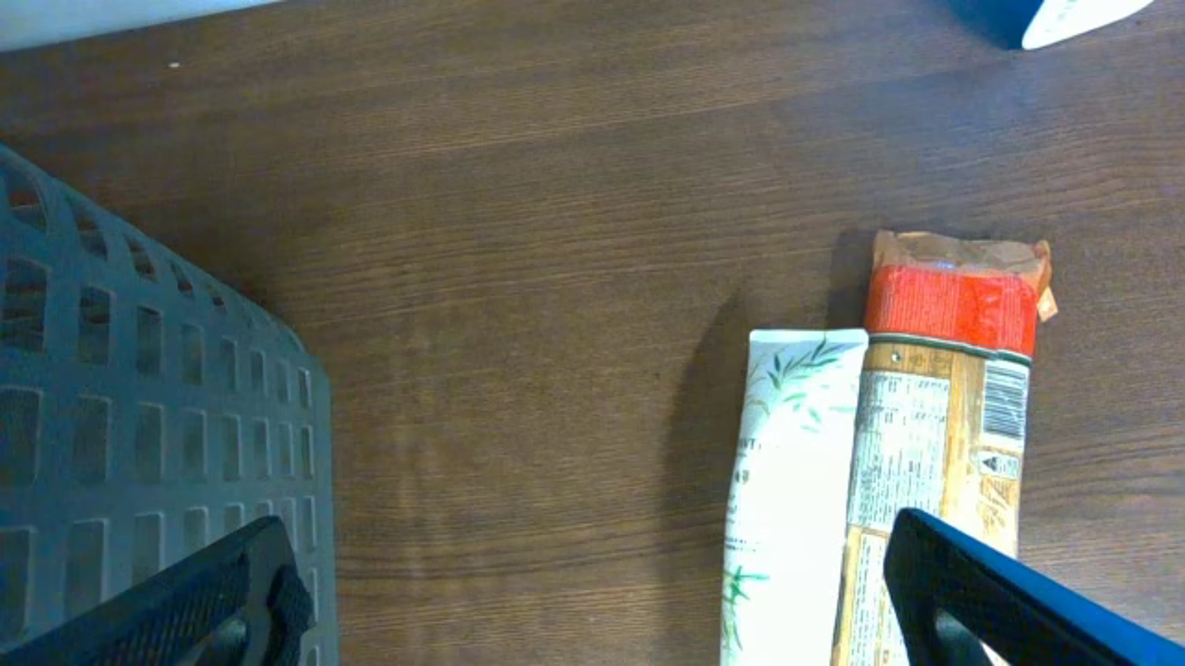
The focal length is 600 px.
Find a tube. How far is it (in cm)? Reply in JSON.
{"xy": [787, 498], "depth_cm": 29.6}
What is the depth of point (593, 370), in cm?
36.4
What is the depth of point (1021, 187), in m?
0.359
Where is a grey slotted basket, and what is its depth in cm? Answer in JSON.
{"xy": [167, 444], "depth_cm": 21.2}
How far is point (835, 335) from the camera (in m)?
0.307
